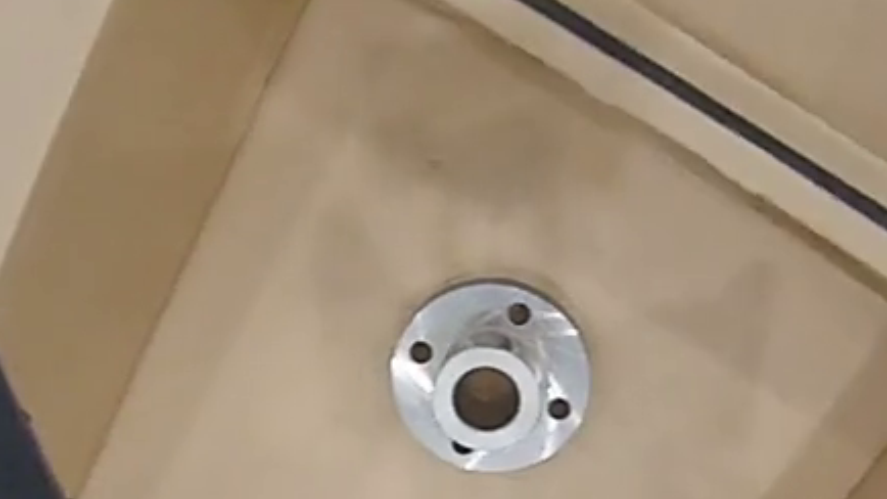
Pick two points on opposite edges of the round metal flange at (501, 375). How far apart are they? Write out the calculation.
True size ≈ 5.6 cm
Edges: (391, 375), (589, 375)
Size in the image = 589 - 391 = 198 px
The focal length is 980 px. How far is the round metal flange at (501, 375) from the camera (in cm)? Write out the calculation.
Distance = focal length × true size / size in the image = 980 × 5.6 / 198 = 27.7 cm
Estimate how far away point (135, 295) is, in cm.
26.9
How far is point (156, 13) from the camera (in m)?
0.209
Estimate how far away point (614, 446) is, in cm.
28.7
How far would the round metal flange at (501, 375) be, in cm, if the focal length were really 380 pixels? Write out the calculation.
Distance = focal length × true size / size in the image = 380 × 5.6 / 198 = 10.7 cm
